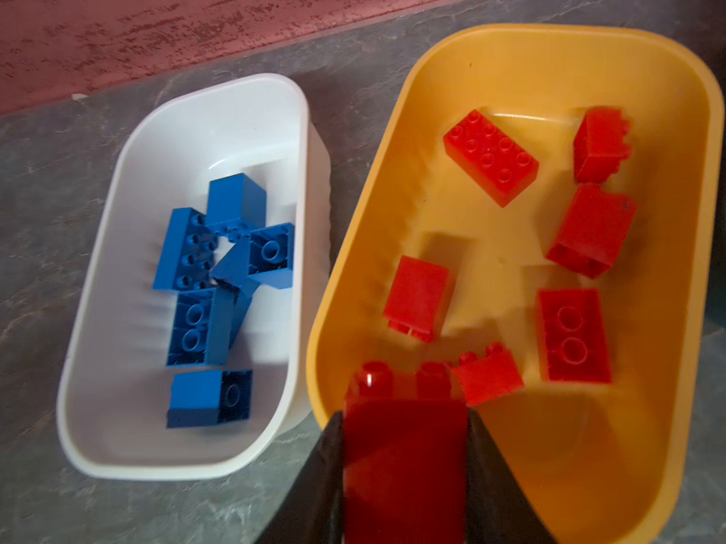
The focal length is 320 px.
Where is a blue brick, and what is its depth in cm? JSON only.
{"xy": [236, 206], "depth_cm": 25.0}
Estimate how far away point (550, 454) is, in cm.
17.9
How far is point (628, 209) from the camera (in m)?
0.180
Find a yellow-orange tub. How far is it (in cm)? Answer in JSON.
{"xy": [591, 443], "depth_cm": 16.9}
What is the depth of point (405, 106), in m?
0.202
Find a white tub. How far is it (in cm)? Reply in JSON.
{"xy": [239, 127], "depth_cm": 28.0}
